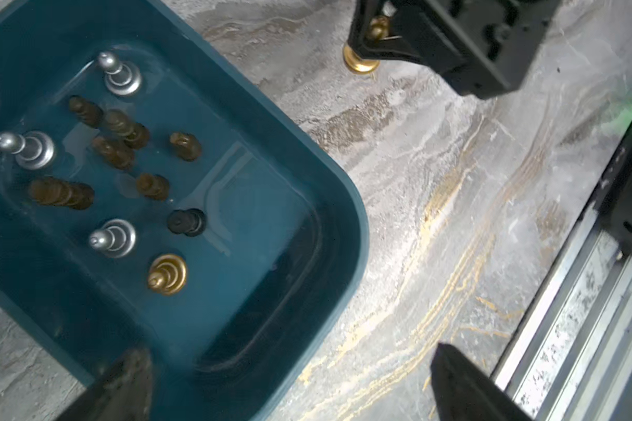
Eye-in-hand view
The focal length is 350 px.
[request] Please state the horizontal and vertical adjustment that aligns the gripper's axis with the silver pawn at (x=123, y=79). No need to be exact.
[reply] Left 118 mm and up 30 mm
[request] How far forward, along the gripper's axis, is the silver pawn at (x=123, y=79) from the tips of the jaws? No need to be exact.
[reply] 179 mm
